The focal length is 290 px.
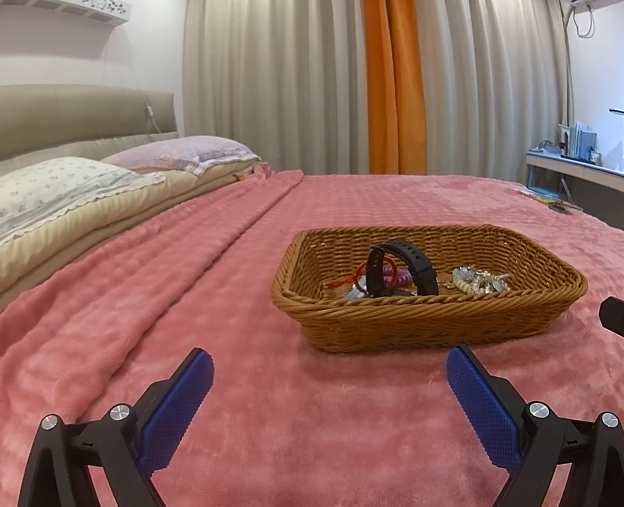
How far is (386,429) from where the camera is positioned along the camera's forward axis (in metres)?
0.155

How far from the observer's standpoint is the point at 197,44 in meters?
1.752

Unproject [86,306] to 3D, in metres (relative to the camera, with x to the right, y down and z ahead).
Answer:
(-0.292, 0.063, 0.290)

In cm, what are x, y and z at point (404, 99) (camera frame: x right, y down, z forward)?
(61.6, -107.4, 175.0)

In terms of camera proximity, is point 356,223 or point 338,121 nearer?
point 356,223

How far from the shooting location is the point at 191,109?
1959 mm

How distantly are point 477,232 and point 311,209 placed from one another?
45.1cm

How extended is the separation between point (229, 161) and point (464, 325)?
1.060 meters

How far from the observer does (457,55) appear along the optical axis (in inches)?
62.45

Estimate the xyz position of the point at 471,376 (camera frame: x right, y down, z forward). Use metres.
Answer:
(0.052, 0.040, 0.079)

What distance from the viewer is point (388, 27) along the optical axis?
1572 millimetres

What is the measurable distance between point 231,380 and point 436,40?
7.662 feet

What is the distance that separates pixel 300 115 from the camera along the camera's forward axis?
1878 millimetres

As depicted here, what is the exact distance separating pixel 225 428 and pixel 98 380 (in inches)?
4.92

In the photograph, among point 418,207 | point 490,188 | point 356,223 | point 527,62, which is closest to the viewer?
point 356,223

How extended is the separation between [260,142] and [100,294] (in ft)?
6.168

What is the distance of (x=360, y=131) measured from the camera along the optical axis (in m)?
1.859

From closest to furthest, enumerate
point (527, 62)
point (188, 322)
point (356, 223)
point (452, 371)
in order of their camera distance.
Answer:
point (452, 371), point (188, 322), point (356, 223), point (527, 62)

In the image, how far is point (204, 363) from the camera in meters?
0.101

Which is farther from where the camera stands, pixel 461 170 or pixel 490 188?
pixel 461 170

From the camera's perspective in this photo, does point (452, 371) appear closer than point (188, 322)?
Yes

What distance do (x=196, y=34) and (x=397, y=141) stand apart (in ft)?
5.920

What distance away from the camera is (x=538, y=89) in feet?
4.941
